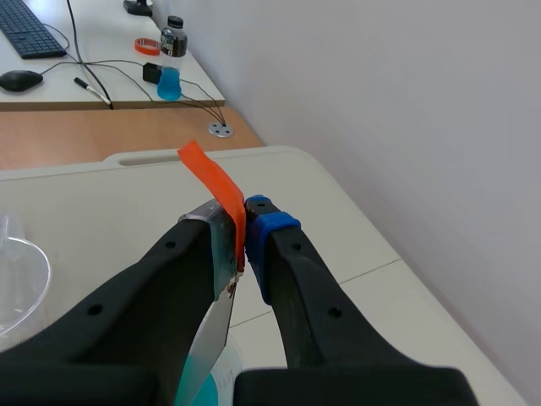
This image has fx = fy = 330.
The spot at pixel (429, 263) appears at a camera distance of 599 mm.
The spot at pixel (400, 149) appears at a camera distance of 606 mm.
The spot at pixel (524, 199) appears at a camera distance of 459 mm.
The spot at pixel (521, 330) appears at a camera distance of 491 mm.
